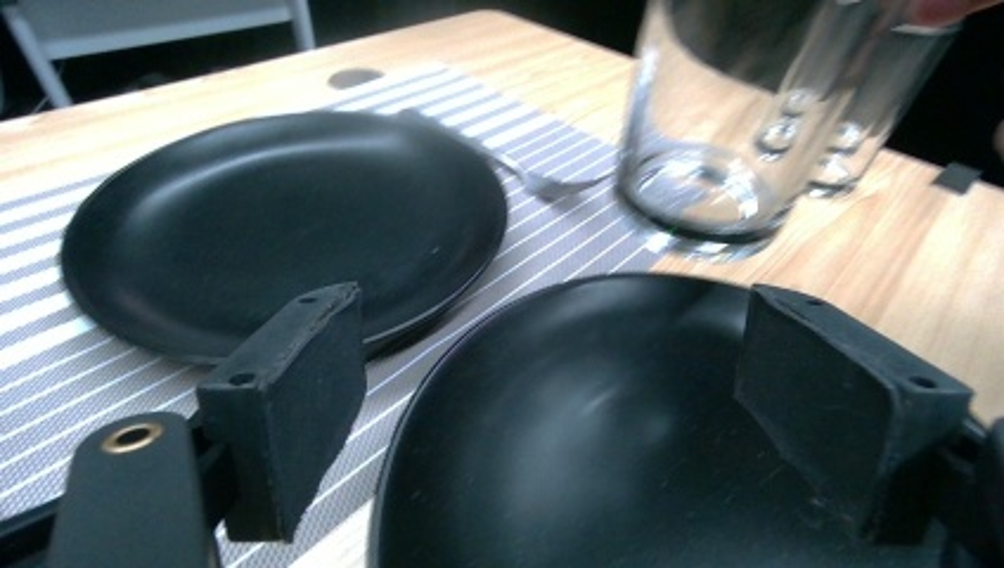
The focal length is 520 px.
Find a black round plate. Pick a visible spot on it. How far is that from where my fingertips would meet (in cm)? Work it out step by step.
Where the fingertips would meet: at (547, 319), depth ≈ 11.4 cm
Black round plate: at (282, 207), depth ≈ 29.0 cm
Ahead = object depth - fingertip depth = 29.0 - 11.4 = 17.6 cm
Right of the fingertips ≈ -13.5 cm
Down from the fingertips ≈ -5.2 cm
Distance = sqrt(ahead^2 + right^2 + down^2) = sqrt(17.6^2 + (-13.5)^2 + (-5.2)^2) = 22.8 cm
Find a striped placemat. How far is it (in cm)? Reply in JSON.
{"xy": [79, 379], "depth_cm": 21.1}
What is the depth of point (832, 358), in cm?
7.3
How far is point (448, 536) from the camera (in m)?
0.154
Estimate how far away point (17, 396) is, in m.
0.204
